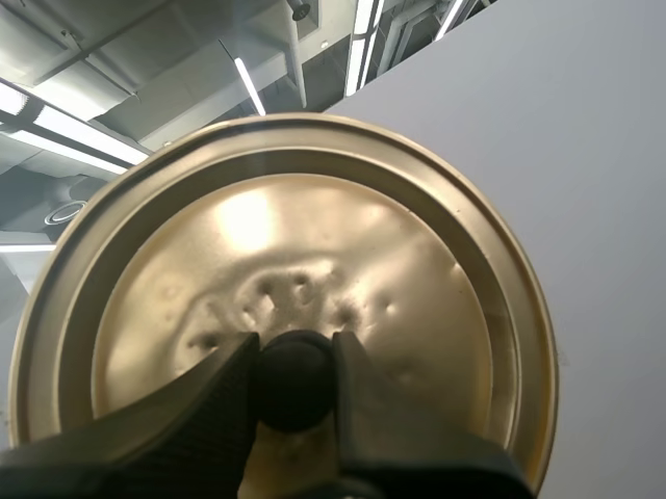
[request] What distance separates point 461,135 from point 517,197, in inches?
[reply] Roughly 3.4 in.
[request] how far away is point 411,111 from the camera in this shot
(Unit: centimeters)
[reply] Roughly 43.3 cm.
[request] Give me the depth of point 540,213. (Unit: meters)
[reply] Roughly 0.386 m.
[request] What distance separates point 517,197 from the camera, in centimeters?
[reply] Roughly 39.3 cm.
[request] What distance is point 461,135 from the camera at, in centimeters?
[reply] Roughly 41.9 cm.
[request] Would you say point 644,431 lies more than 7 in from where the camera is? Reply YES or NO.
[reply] YES.
